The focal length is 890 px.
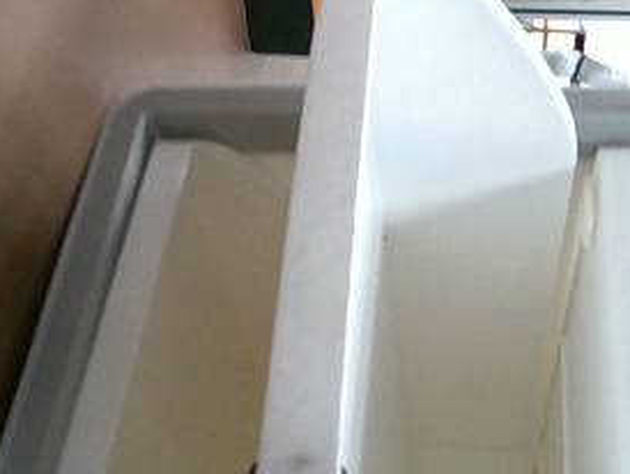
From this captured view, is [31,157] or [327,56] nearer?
[327,56]

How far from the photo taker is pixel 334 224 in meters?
0.15

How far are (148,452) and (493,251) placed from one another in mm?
116

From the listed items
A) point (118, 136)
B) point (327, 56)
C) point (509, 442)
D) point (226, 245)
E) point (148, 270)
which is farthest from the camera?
point (509, 442)

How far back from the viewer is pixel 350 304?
14.6 centimetres

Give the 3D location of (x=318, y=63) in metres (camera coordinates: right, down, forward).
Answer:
(0.001, -0.034, 0.172)

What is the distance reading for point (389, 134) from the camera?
9.09 inches

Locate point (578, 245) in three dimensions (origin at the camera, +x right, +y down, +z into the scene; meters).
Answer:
(0.078, 0.002, 0.261)

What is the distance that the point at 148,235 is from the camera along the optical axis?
25.4 cm

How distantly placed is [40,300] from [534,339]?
6.49 inches

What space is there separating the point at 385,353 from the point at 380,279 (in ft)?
0.10

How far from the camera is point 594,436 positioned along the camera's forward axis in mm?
224

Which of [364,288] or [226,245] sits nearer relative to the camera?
[364,288]

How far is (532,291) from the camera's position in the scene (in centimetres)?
28.7

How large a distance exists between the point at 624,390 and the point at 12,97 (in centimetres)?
16.5

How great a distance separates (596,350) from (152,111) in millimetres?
146

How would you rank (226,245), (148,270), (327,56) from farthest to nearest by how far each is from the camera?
1. (226,245)
2. (148,270)
3. (327,56)

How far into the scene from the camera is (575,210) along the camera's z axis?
0.26 m

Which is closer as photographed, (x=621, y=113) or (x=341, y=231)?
(x=341, y=231)

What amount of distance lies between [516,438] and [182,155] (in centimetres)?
18.9

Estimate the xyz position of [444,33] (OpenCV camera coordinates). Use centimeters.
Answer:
(3.1, -4.8, 20.9)

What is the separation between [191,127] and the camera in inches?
10.83

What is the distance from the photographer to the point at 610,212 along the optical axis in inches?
9.51
